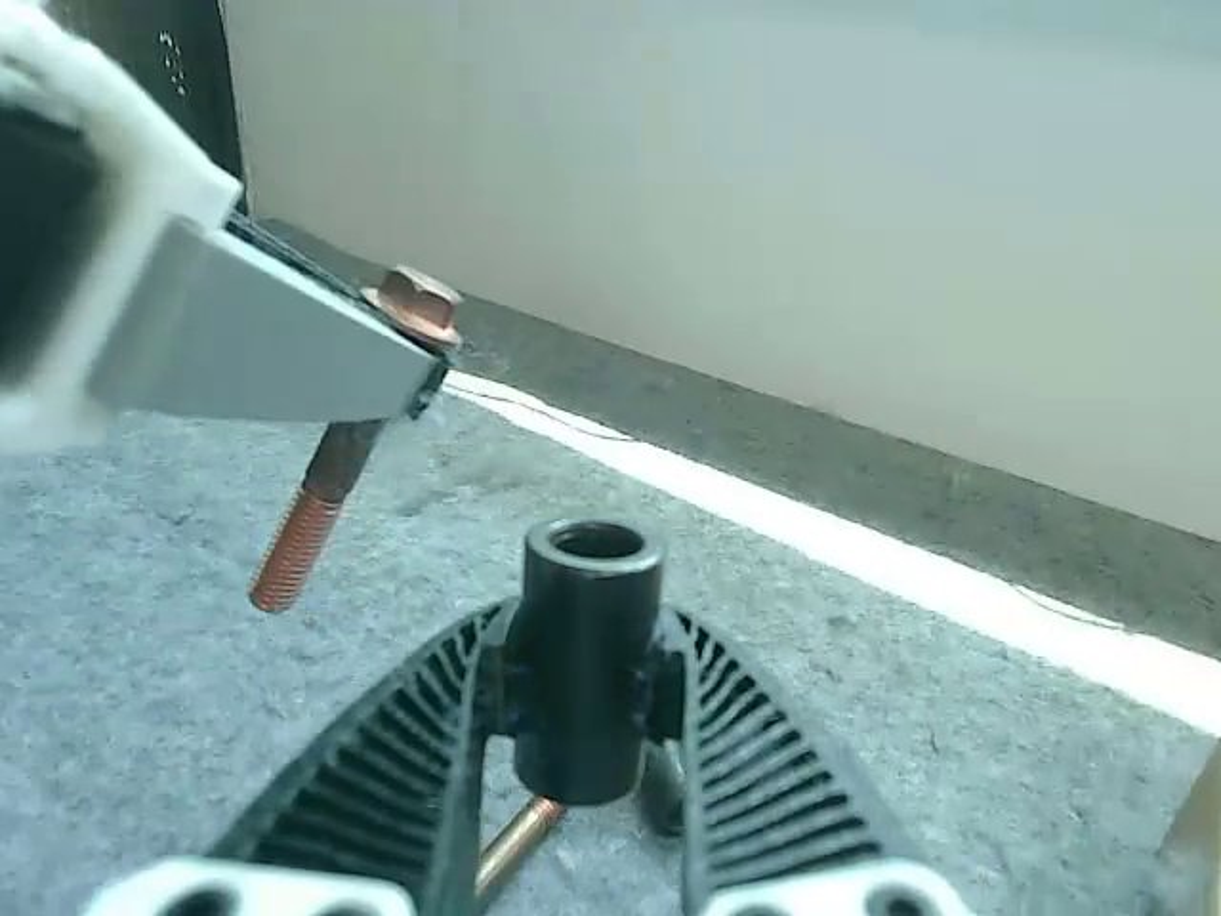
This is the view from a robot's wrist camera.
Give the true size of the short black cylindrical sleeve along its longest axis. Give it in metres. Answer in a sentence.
A ruler laid along the short black cylindrical sleeve would read about 0.038 meters.
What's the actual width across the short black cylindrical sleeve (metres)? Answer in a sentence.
From the image, the width of the short black cylindrical sleeve is estimated at 0.019 meters.
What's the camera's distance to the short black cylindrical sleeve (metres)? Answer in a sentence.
In this image, the depth of the short black cylindrical sleeve is roughly 0.105 meters.
